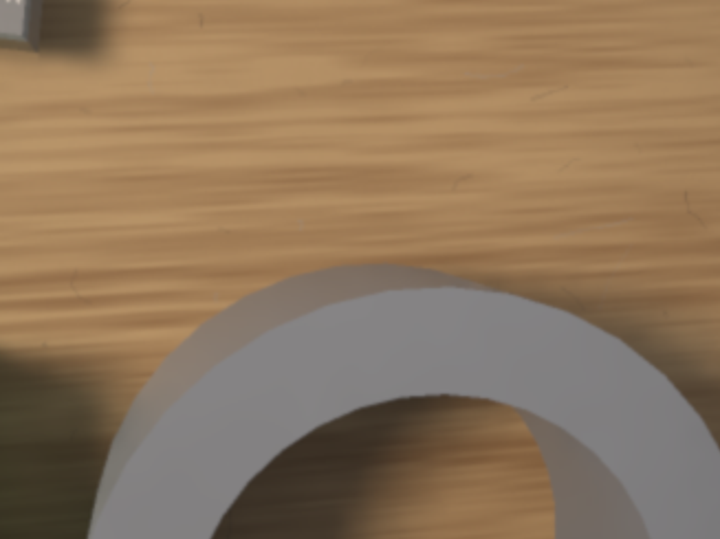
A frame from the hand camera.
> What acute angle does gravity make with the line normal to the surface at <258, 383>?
0°.
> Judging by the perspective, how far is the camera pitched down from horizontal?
79°.
